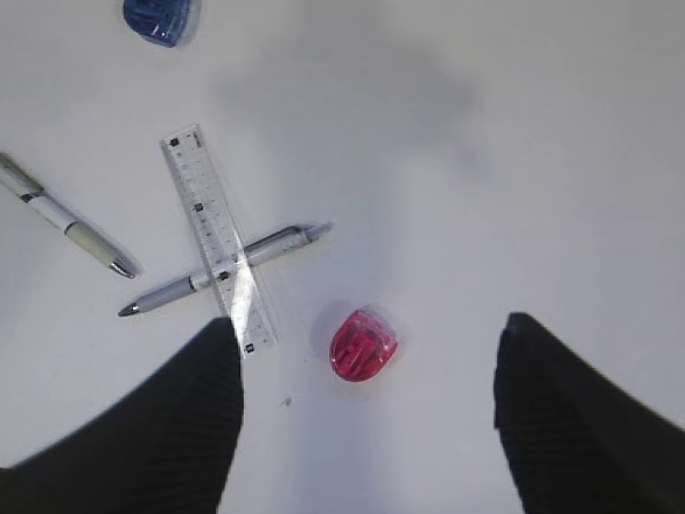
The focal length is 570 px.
does the gripper need to shift right to line up with the ruler
(Y/N)
Answer:
N
does the gripper need to shift right to line up with the grey pen
(Y/N)
Answer:
N
does the gripper need to shift right to line up with the blue pencil sharpener
(Y/N)
Answer:
N
What is the forward (approach-axis) distance from the jaw tips to the blue pencil sharpener, in centimetres?
Answer:
31.1 centimetres
